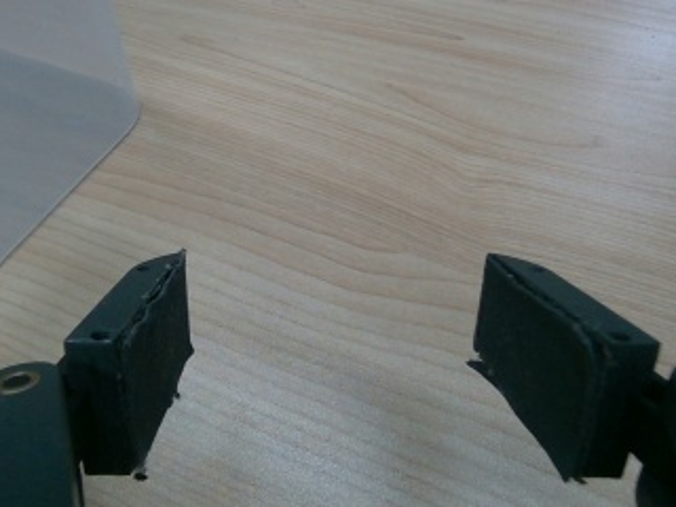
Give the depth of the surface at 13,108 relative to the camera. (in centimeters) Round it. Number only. 15
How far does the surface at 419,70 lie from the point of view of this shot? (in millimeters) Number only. 236
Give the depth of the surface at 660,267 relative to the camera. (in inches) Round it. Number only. 7
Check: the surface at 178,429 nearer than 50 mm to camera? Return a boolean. False
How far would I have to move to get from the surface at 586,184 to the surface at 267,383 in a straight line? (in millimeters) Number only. 150
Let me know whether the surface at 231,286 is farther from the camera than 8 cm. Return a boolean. True
